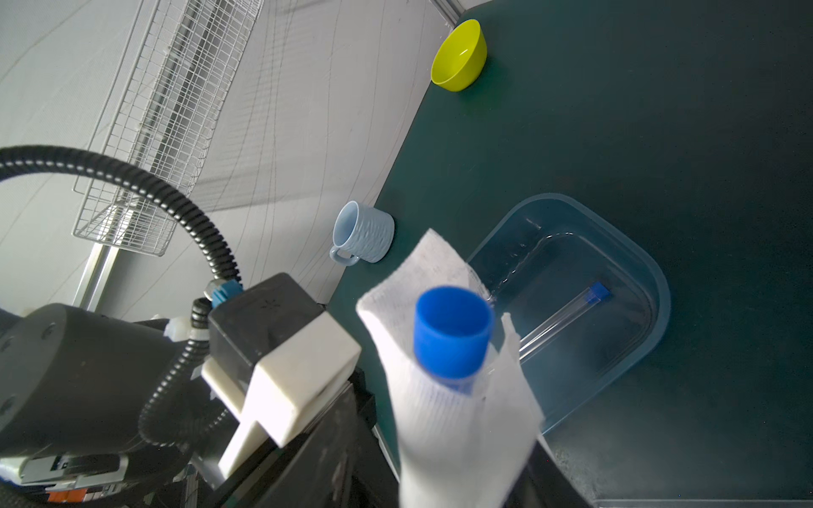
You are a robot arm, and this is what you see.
**Along the approach direction, how far must the gripper still advance to reach the blue tray located at (551,247) (inches)?**
9.1

**Please say whether the blue tray located at (551,247) lies to the right of the robot's hand.**
Yes

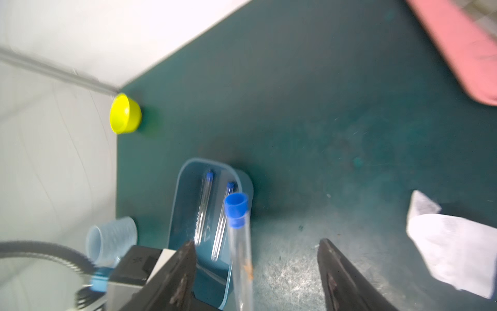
**Along the approach direction, how far must the gripper still advance to reach the white wipe located at (456,243) (inches)?**
3.1

**Please say whether the test tube located at (209,176) lies to the right of the robot's hand.**
No

